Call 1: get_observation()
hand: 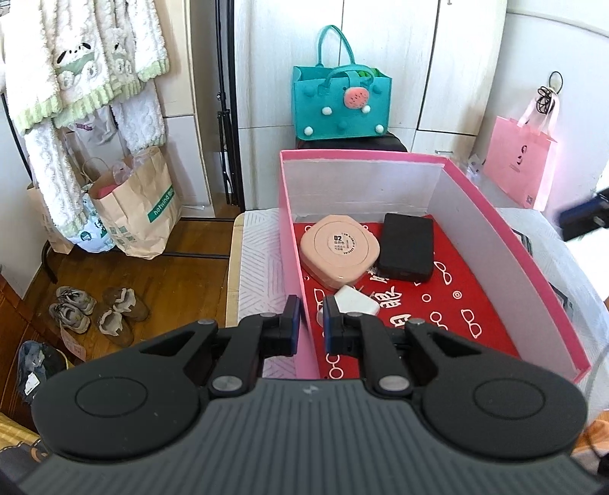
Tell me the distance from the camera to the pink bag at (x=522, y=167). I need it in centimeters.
The pink bag at (x=522, y=167) is at a depth of 78.4 cm.
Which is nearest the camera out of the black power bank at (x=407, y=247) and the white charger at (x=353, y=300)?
Looking at the black power bank at (x=407, y=247) and the white charger at (x=353, y=300), the camera sits closer to the white charger.
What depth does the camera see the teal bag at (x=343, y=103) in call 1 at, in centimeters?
The z-distance from the camera to the teal bag at (x=343, y=103) in call 1 is 76.8 cm.
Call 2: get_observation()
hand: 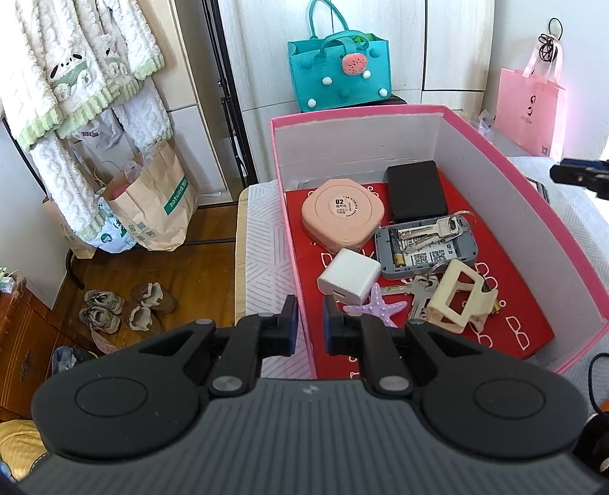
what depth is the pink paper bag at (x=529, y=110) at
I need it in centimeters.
The z-distance from the camera to the pink paper bag at (x=529, y=110) is 69.1 cm.
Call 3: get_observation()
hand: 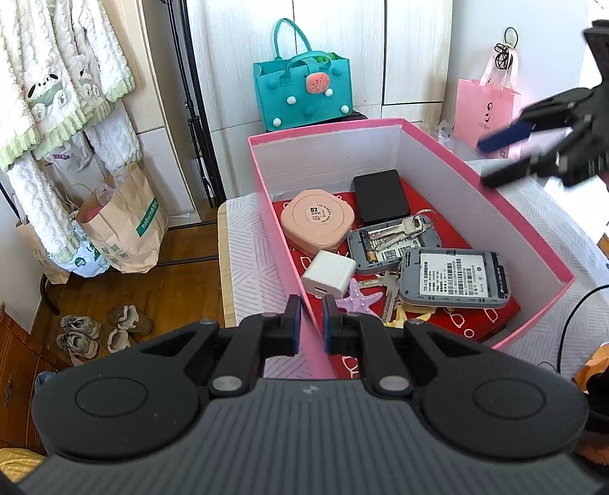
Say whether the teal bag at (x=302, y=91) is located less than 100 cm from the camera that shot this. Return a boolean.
True
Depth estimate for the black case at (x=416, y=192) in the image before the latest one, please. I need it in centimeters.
The camera depth at the black case at (x=416, y=192) in the image before the latest one is 29.7 cm.
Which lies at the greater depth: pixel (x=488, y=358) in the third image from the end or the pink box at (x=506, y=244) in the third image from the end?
Looking at pixel (x=488, y=358) in the third image from the end and the pink box at (x=506, y=244) in the third image from the end, the one further back is the pink box at (x=506, y=244) in the third image from the end.
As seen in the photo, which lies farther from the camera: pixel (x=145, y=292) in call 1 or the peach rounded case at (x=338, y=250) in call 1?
Checking pixel (x=145, y=292) in call 1 against the peach rounded case at (x=338, y=250) in call 1, the farther from the camera turns out to be pixel (x=145, y=292) in call 1.
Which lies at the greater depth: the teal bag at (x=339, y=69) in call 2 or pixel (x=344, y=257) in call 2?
Ranking the teal bag at (x=339, y=69) in call 2 and pixel (x=344, y=257) in call 2 by depth, the farther comes out as the teal bag at (x=339, y=69) in call 2.
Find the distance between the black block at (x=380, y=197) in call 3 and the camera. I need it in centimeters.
From the lens, the black block at (x=380, y=197) in call 3 is about 34.4 cm away.
